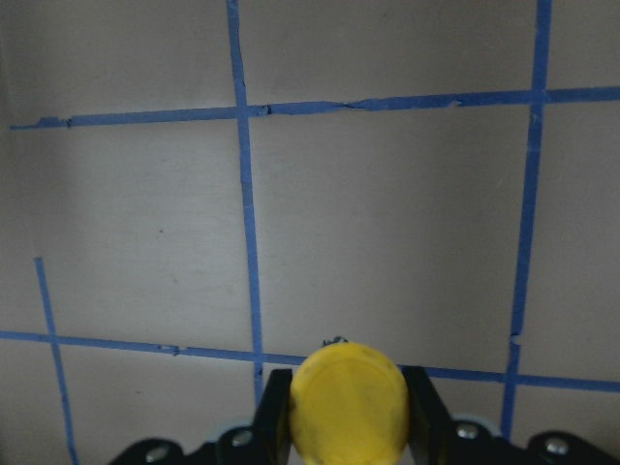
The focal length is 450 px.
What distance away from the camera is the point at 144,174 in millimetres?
435

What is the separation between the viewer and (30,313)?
1.683ft

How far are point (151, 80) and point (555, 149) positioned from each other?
0.347 m

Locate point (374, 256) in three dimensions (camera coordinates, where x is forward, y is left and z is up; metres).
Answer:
(0.404, -0.056, -0.021)

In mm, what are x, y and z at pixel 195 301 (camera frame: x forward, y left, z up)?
(459, 119, -71)

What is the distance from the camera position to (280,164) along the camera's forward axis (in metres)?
0.402

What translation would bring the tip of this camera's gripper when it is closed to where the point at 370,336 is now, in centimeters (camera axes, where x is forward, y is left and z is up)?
(26.5, -4.3, -4.1)

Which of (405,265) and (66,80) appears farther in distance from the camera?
(66,80)

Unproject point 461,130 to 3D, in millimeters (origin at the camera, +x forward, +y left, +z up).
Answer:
(360, -120, 82)

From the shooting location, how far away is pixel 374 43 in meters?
0.358

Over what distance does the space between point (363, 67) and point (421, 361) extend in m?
0.267

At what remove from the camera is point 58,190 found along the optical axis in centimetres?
46.2

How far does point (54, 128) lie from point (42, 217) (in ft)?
0.319

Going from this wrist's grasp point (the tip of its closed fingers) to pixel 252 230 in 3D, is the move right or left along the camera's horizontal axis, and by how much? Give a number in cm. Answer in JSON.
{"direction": "left", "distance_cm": 6.8}

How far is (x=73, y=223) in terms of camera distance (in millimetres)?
468

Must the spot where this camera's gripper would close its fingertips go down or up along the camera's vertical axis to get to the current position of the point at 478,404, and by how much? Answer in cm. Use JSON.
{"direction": "down", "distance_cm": 10.2}

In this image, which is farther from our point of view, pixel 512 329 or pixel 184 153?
pixel 184 153

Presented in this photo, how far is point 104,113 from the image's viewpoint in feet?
1.404

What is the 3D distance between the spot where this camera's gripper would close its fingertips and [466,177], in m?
0.259

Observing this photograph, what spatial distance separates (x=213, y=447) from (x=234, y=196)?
31.8 centimetres

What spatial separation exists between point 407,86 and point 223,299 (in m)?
0.264

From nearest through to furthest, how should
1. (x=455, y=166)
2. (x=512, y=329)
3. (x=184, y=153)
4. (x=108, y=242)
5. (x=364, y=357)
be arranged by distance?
(x=364, y=357) < (x=455, y=166) < (x=512, y=329) < (x=184, y=153) < (x=108, y=242)

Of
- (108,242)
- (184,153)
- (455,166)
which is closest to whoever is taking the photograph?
(455,166)

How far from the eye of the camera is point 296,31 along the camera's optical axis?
14.54 inches

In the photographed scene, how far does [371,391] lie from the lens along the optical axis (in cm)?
13.5

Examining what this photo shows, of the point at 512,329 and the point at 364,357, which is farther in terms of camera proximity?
the point at 512,329

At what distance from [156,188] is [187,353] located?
177 mm
